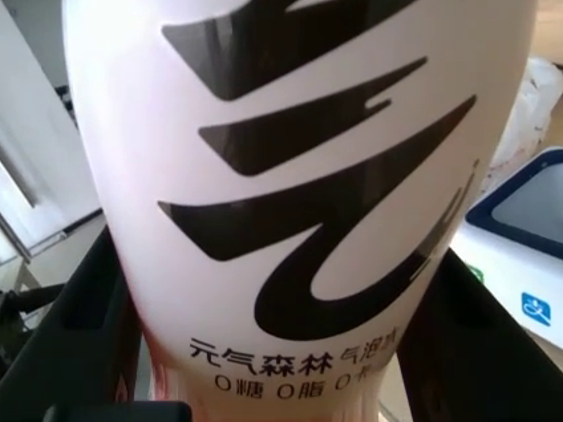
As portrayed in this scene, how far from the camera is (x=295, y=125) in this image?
0.176 ft

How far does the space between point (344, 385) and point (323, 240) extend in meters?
0.037

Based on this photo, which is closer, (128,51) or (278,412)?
(128,51)

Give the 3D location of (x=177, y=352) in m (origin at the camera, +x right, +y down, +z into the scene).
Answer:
(-0.020, 0.027, 0.080)

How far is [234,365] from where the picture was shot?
0.078 m

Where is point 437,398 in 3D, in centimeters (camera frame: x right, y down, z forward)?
(2.8, 3.4, 8.2)

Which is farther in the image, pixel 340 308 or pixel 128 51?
pixel 340 308

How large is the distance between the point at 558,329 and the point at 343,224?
0.265m

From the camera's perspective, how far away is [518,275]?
282 mm

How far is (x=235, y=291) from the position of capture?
0.222ft

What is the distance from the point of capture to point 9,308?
498mm

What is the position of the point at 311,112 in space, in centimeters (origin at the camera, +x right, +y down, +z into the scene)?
(0.3, -1.2, 5.3)

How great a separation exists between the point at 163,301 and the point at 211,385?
2.1cm

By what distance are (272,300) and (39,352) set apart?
4.2 centimetres

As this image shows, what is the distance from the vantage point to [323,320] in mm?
73

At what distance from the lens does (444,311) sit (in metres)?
0.088

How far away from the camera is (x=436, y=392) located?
3.24 inches

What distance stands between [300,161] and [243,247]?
0.051ft

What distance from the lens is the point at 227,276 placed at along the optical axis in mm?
66
